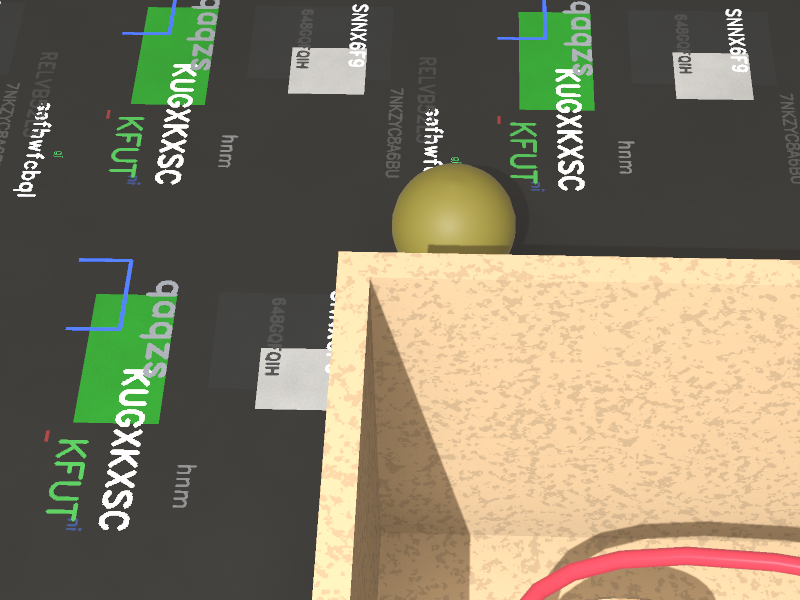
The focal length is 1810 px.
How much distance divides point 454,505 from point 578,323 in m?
0.129

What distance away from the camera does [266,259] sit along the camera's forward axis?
85.5 cm

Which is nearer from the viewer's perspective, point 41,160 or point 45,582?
point 45,582

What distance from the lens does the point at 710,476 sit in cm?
71.5

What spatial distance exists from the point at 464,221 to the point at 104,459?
0.189m

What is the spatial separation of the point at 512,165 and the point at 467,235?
0.100m

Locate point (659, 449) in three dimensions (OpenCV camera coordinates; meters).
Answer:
(0.100, 0.058, 0.701)

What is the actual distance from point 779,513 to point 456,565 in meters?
0.133

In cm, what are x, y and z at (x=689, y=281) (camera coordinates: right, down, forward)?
(10.0, -0.6, 62.3)

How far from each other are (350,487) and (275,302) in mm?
276

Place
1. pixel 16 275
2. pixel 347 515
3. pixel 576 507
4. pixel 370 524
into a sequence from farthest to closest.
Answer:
pixel 16 275, pixel 576 507, pixel 370 524, pixel 347 515

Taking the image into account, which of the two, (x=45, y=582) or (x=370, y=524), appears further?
(x=45, y=582)

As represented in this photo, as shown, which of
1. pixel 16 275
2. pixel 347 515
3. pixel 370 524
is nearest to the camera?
pixel 347 515

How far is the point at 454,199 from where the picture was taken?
0.803m

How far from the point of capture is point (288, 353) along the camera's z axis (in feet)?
2.690

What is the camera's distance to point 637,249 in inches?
33.69

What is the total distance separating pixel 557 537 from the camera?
2.473ft

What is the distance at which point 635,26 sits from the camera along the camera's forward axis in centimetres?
95.3

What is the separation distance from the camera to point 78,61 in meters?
0.942

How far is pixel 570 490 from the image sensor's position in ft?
2.383

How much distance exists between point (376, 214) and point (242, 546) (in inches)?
7.58

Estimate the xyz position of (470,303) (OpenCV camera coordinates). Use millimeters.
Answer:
(25, 1, 636)

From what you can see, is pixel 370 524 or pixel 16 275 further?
pixel 16 275
